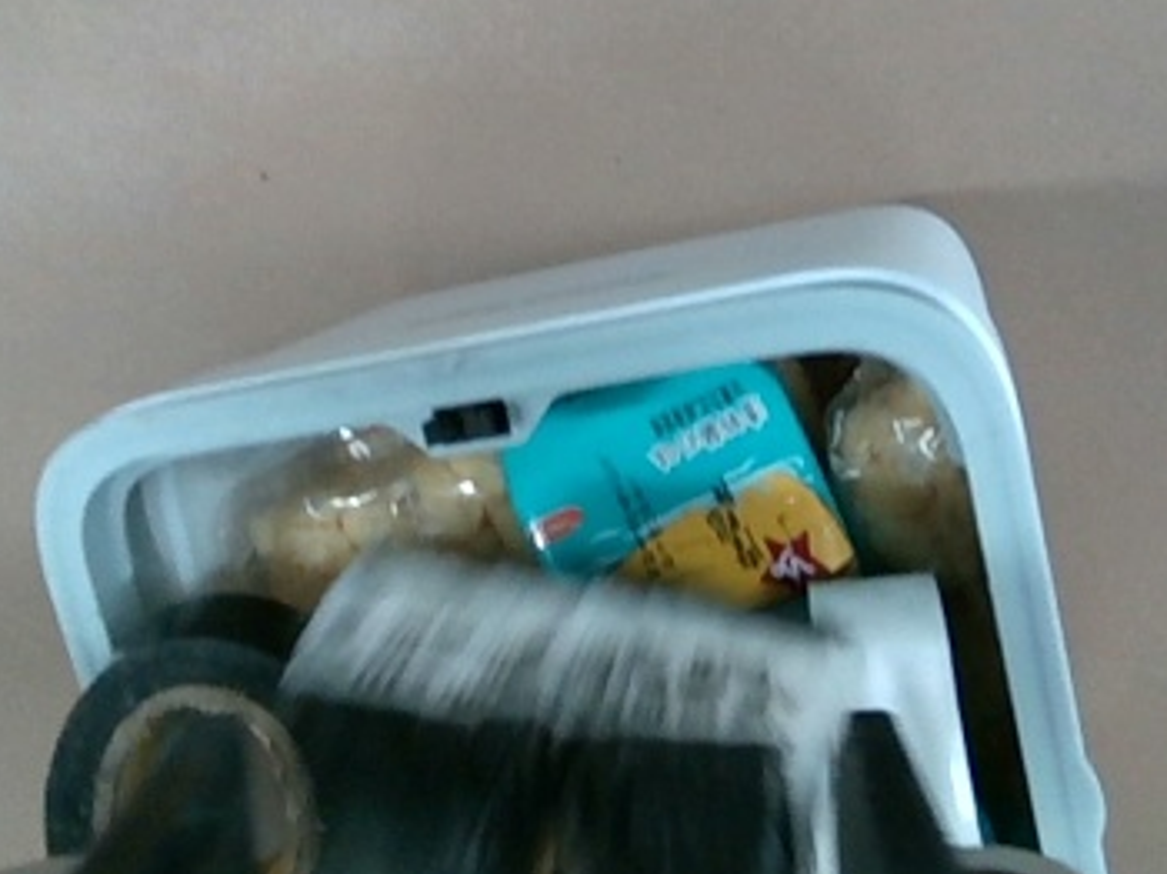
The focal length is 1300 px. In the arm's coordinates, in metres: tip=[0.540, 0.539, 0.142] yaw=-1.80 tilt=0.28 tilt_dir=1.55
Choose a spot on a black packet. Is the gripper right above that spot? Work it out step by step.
Black packet: pixel (588, 788)
Going straight down, the gripper lands at: (576, 701)
Gap right in the image ≈ 0.003 m
Gap up in the image ≈ -0.010 m
Image right, in the arm's axes = (cos(yaw), sin(yaw)) = (cos(-1.80), sin(-1.80)) = (-0.227, -0.974)
Image up, in the arm's axes = (-sin(yaw), cos(yaw)) = (0.974, -0.227)
Move = gap right · image right + gap up · image up = 0.003 · (-0.227, -0.974) + (-0.010) · (0.974, -0.227) = (-0.010, -0.001) m
Target = tip + move = (0.540, 0.539) + (-0.010, -0.001) = (0.530, 0.538) m
Distance to move = √((-0.010)² + (-0.001)²) = 0.010 m
Lined up (within 0.02 m)? 0.010 < 0.02, so yes
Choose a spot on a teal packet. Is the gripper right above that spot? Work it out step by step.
Teal packet: pixel (668, 488)
Going straight down, the gripper lands at: (576, 701)
Gap right in the image ≈ 0.007 m
Gap up in the image ≈ 0.022 m
Image right, in the arm's axes = (cos(yaw), sin(yaw)) = (cos(-1.80), sin(-1.80)) = (-0.227, -0.974)
Image up, in the arm's axes = (-sin(yaw), cos(yaw)) = (0.974, -0.227)
Move = gap right · image right + gap up · image up = 0.007 · (-0.227, -0.974) + 0.022 · (0.974, -0.227) = (0.020, -0.012) m
Target = tip + move = (0.540, 0.539) + (0.020, -0.012) = (0.560, 0.527) m
Distance to move = √(0.020² + (-0.012)²) = 0.023 m
Lined up (within 0.02 m)? 0.023 ≥ 0.02, so no
